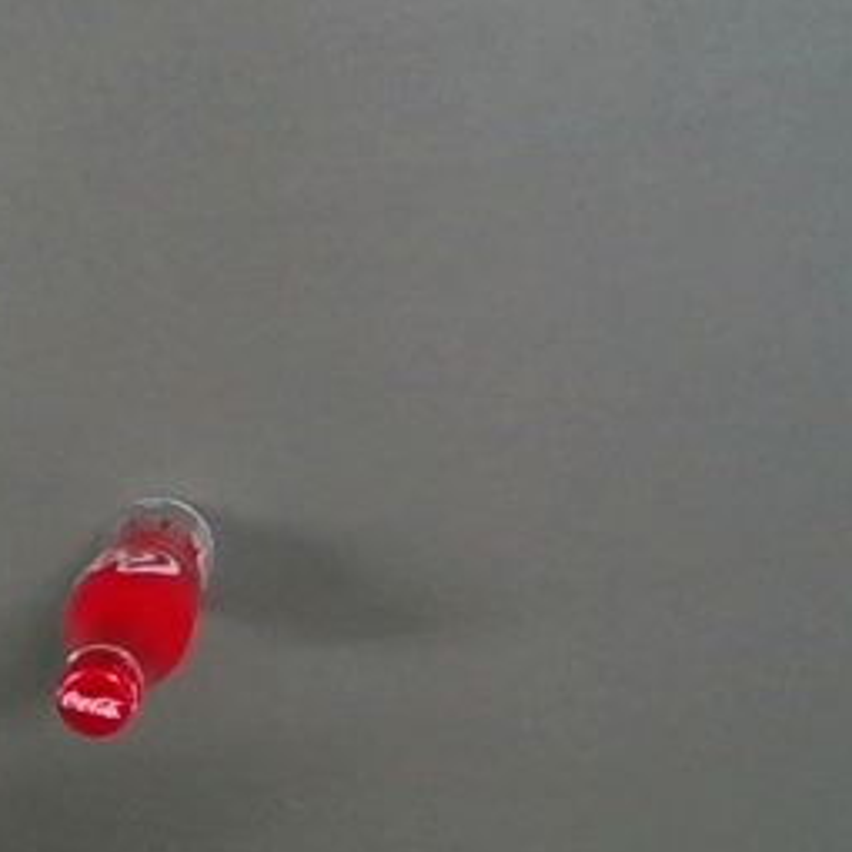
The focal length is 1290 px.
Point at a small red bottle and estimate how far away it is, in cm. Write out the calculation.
Position in the image: (138, 593)
Endpoints: (78, 585), (186, 651)
Span in the image = sqrt((186 - 78)^2 + (651 - 585)^2) = 127 px
Physical span ≈ 5.1 cm
Distance from the camera = focal length * physical span / span in the image = 1290 * 5.1 / 127 = 51.8 cm
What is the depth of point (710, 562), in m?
0.637
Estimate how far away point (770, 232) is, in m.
0.600
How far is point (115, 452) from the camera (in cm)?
62.3
